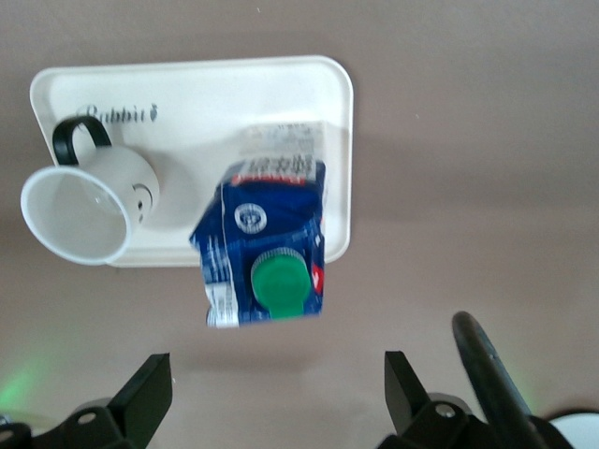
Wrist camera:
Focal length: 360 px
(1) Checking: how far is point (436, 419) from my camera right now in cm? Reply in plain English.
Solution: In camera coordinates, point (436, 419) has a depth of 10.0 centimetres.
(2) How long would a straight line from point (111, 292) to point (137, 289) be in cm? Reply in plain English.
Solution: The estimated distance from point (137, 289) to point (111, 292) is 3.5 centimetres.
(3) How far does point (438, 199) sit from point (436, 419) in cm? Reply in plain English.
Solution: Straight-line distance, point (436, 419) to point (438, 199): 32.4 centimetres.
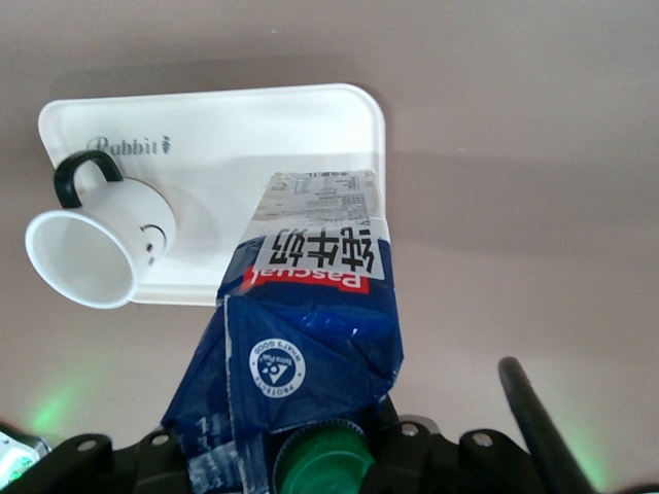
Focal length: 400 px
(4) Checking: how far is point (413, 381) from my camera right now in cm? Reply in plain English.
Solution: In camera coordinates, point (413, 381) has a depth of 47.9 centimetres.
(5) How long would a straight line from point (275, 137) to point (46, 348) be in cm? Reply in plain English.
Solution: The estimated distance from point (46, 348) to point (275, 137) is 45.3 centimetres.
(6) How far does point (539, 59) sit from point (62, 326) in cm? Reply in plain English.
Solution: Straight-line distance, point (62, 326) to point (539, 59): 59.3 centimetres.
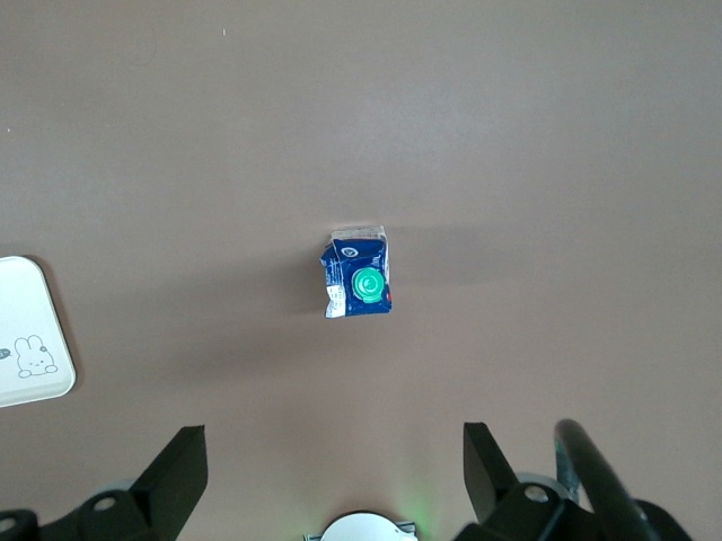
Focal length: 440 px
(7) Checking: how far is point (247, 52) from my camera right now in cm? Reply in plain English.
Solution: In camera coordinates, point (247, 52) has a depth of 58.4 centimetres.
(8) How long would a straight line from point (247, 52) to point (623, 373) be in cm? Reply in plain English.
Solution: The estimated distance from point (623, 373) to point (247, 52) is 73.6 centimetres.
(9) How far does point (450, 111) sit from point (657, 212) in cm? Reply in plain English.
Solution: Straight-line distance, point (657, 212) to point (450, 111): 34.1 centimetres.
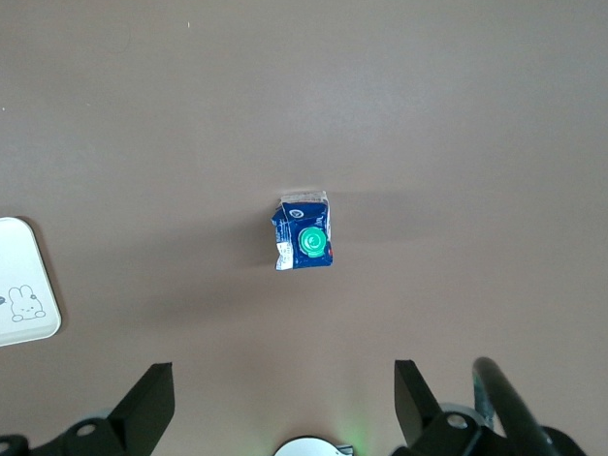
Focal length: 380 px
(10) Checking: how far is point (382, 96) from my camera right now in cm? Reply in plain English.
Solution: In camera coordinates, point (382, 96) has a depth of 60.5 centimetres.
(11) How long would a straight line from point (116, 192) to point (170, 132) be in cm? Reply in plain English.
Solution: The estimated distance from point (170, 132) to point (116, 192) is 13.7 centimetres.
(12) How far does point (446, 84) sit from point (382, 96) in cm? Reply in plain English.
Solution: Straight-line distance, point (382, 96) to point (446, 84): 10.5 centimetres.
